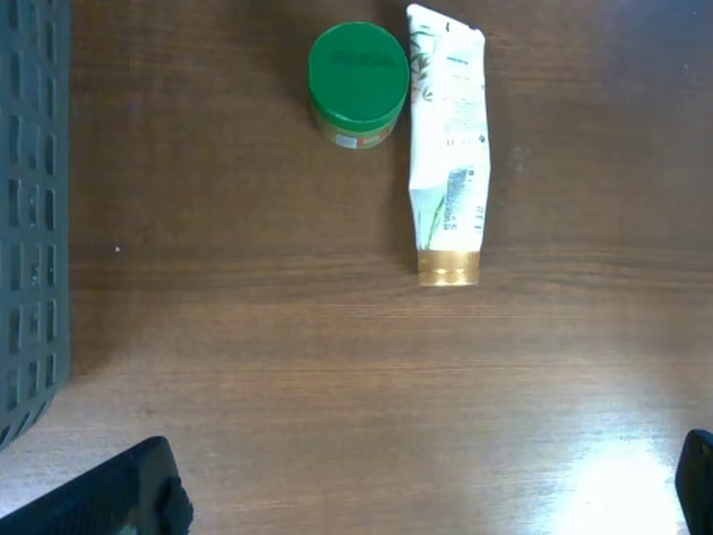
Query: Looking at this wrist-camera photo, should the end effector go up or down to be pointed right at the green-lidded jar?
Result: Up.
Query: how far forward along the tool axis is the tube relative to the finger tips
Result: 12.3 inches.
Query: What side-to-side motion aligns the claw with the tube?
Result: 0.5 inches right.
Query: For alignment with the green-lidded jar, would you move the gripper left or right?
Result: Left.
